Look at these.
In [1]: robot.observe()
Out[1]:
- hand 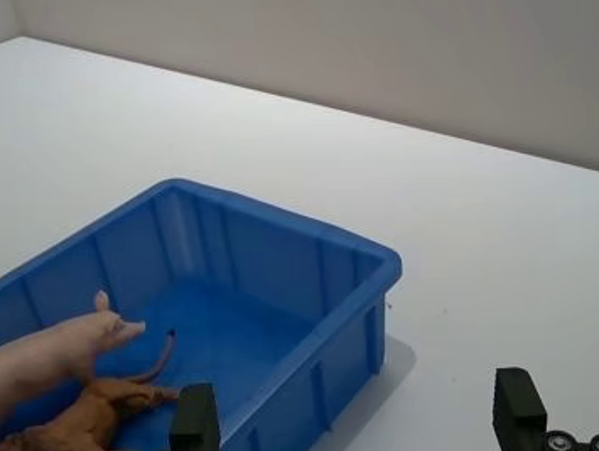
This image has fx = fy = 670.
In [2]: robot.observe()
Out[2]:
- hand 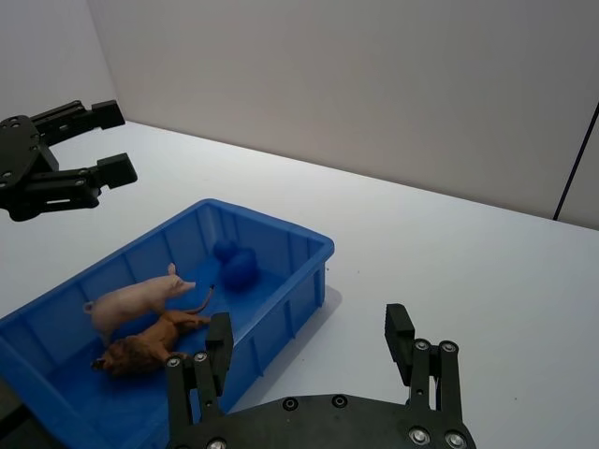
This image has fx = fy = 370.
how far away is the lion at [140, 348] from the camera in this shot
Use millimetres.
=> 304 millimetres
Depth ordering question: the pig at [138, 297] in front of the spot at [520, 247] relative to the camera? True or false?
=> True
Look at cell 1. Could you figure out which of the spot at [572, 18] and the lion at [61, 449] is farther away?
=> The spot at [572, 18]
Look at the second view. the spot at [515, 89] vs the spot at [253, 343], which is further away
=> The spot at [515, 89]
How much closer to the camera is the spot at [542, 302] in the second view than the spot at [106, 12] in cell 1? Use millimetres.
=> 491 millimetres
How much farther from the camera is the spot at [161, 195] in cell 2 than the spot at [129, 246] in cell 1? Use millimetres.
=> 183 millimetres
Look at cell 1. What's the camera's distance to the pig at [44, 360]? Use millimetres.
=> 344 millimetres
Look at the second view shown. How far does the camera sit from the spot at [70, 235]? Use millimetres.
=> 523 millimetres
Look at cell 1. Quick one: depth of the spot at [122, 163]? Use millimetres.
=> 621 millimetres
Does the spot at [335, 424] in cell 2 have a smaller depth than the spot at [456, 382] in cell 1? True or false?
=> True
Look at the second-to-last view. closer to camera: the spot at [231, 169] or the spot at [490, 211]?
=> The spot at [490, 211]
